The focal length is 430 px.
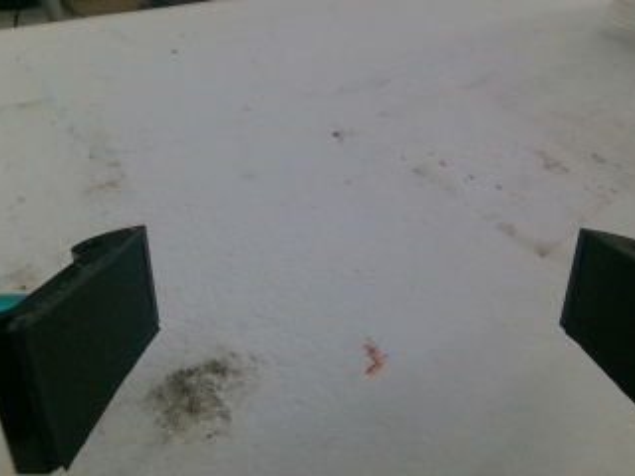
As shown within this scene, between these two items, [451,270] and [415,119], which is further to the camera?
[415,119]

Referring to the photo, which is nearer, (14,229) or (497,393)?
(497,393)

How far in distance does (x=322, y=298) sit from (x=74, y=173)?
134mm

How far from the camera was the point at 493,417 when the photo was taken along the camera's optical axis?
12.6 cm

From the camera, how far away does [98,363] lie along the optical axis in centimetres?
7.0

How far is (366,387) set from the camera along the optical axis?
0.13 meters

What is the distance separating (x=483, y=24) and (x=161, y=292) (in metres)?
0.40

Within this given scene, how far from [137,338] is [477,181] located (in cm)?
18.0

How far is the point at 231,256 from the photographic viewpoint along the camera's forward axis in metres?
0.17

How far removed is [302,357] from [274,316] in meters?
0.02

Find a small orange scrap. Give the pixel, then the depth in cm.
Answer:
(376,357), 13.9 cm

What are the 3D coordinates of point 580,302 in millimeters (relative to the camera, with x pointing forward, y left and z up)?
(95, -58, -14)

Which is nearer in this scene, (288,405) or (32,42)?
(288,405)

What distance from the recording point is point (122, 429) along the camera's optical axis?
0.387 ft

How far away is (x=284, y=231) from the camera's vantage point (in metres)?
0.18

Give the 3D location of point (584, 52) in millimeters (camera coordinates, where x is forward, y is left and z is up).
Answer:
(371, -232, 162)

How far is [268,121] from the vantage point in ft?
0.81

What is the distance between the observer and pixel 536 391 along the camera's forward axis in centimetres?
13.3
